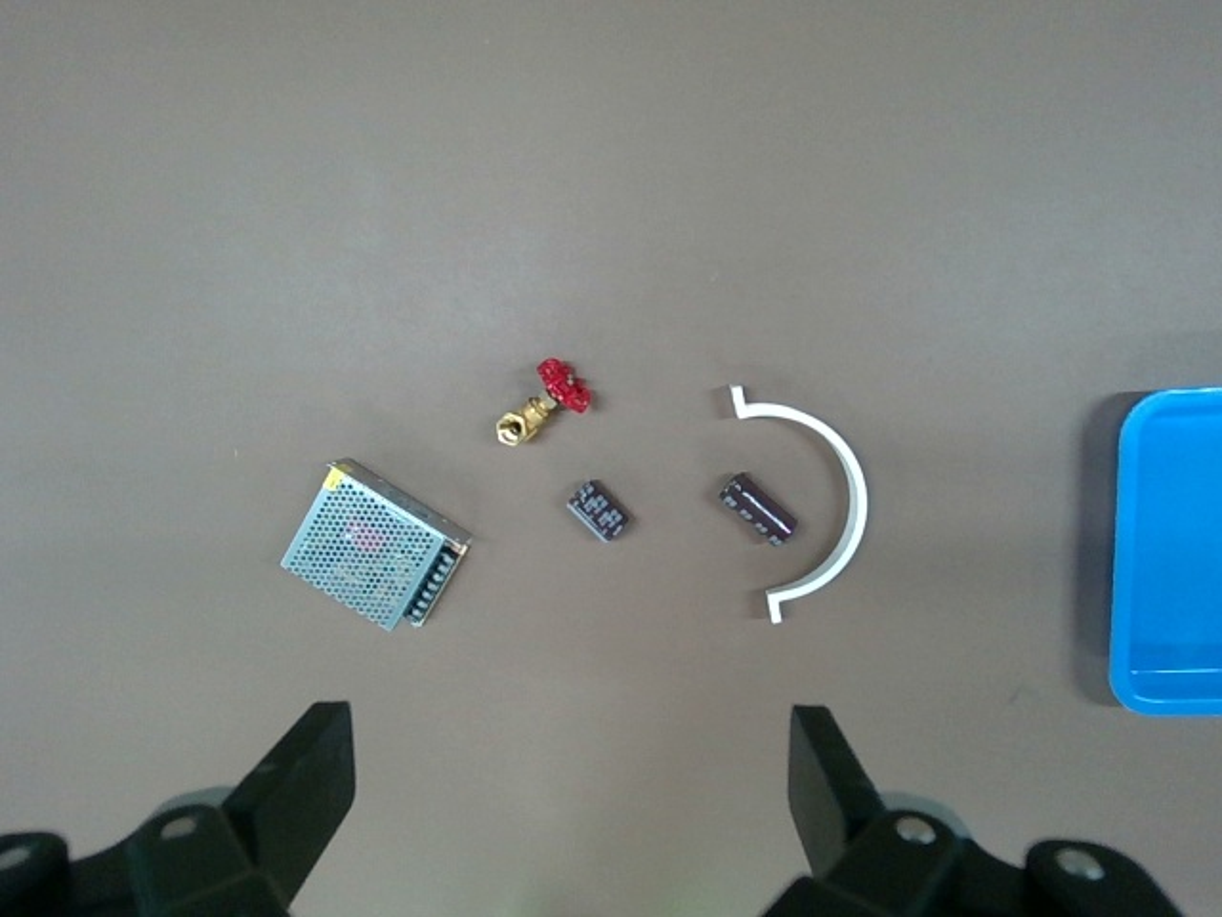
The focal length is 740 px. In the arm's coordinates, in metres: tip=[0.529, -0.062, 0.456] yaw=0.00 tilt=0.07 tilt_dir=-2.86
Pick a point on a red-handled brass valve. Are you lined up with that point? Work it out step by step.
Red-handled brass valve: pixel (566, 390)
Where the gripper would land: (640, 481)
Error right in the picture ≈ -0.055 m
Error up in the picture ≈ 0.077 m
Picture right, in the arm's axes = (cos(yaw), sin(yaw)) = (cos(0.00), sin(0.00)) = (1.000, 0.000)
Picture up, in the arm's axes = (-sin(yaw), cos(yaw)) = (0.000, 1.000)
Move = error right × picture right + error up × picture up = -0.055 × (1.000, 0.000) + 0.077 × (0.000, 1.000) = (-0.055, 0.077) m
Target = tip + move = (0.529, -0.062) + (-0.055, 0.077) = (0.474, 0.015) m
Distance to move = √((-0.055)² + 0.077²) = 0.095 m
Lined up (within 0.02 m)? 0.095 ≥ 0.02, so no
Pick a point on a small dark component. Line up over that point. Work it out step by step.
Small dark component: pixel (739, 495)
Where the gripper would land: (640, 481)
Error right in the picture ≈ 0.080 m
Error up in the picture ≈ -0.009 m
Picture right, in the arm's axes = (cos(yaw), sin(yaw)) = (cos(0.00), sin(0.00)) = (1.000, 0.000)
Picture up, in the arm's axes = (-sin(yaw), cos(yaw)) = (0.000, 1.000)
Move = error right × picture right + error up × picture up = 0.080 × (1.000, 0.000) + (-0.009) × (0.000, 1.000) = (0.080, -0.009) m
Target = tip + move = (0.529, -0.062) + (0.080, -0.009) = (0.609, -0.071) m
Distance to move = √(0.080² + (-0.009)²) = 0.081 m
Lined up already (within 0.02 m)? 0.081 ≥ 0.02, so no
